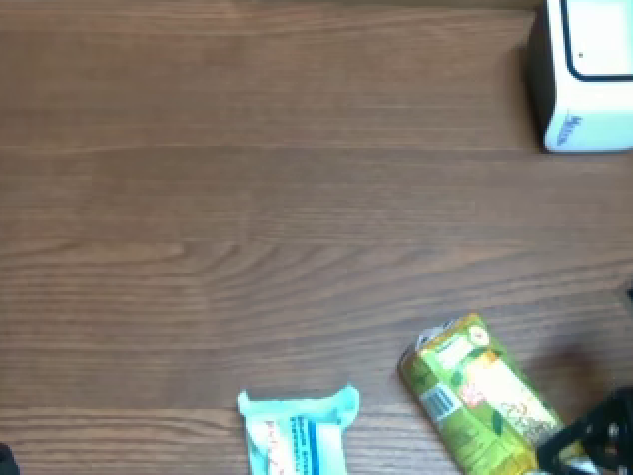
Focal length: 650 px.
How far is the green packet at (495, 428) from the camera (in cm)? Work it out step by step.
True span ≈ 6.5 cm
Edge pixels: (453, 457), (539, 400)
Apparent span = √((539 - 453)² + (457 - 400)²) = 103 px
Distance from the camera = focal length · true span / apparent span = 650 · 6.5 / 103 = 41.0 cm
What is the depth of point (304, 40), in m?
0.57
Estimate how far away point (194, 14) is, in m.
0.57
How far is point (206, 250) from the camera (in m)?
0.48
